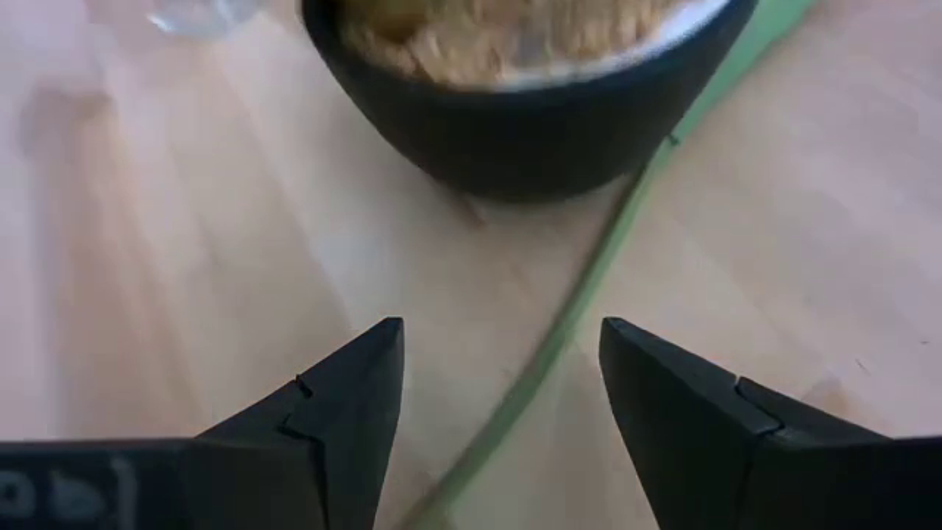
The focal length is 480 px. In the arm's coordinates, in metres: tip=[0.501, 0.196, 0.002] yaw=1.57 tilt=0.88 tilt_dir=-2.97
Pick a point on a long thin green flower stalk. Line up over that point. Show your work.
Long thin green flower stalk: at (582, 301)
Where the gripper would land: (518, 353)
Gap right in the image ≈ 0.017 m
Gap up in the image ≈ 0.013 m
Image right, in the arm's axes = (cos(yaw), sin(yaw)) = (cos(1.57), sin(1.57)) = (0.001, 1.000)
Image up, in the arm's axes = (-sin(yaw), cos(yaw)) = (-1.000, 0.001)
Move = gap right × image right + gap up × image up = 0.017 × (0.001, 1.000) + 0.013 × (-1.000, 0.001) = (-0.013, 0.017) m
Goal = tip + move = (0.501, 0.196) + (-0.013, 0.017) = (0.488, 0.213) m
Distance to move = √((-0.013)² + 0.017²) = 0.021 m
Already lined up (within 0.02 m)? 0.021 ≥ 0.02, so no
